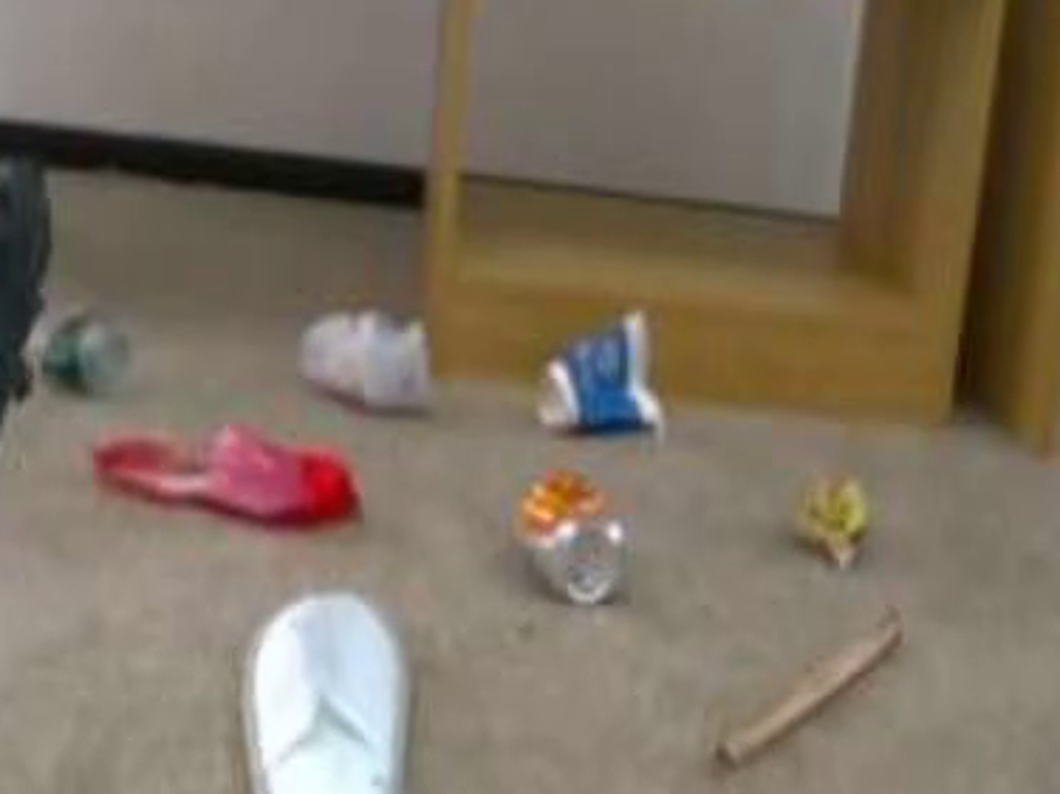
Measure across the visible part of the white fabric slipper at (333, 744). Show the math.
Actual size: about 9.5 cm
Endpoints: (248, 746), (403, 743)
Apparent size = sqrt((403 - 248)^2 + (746 - 743)^2) = 155 px
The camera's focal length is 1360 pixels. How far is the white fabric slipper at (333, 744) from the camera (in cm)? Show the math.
Distance = focal length * actual size / apparent size = 1360 * 9.5 / 155 = 83.4 cm
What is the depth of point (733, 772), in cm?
89.0
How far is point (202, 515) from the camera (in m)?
1.103
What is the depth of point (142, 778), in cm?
81.0
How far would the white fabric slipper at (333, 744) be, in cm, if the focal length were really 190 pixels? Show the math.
Distance = focal length * actual size / apparent size = 190 * 9.5 / 155 = 11.6 cm
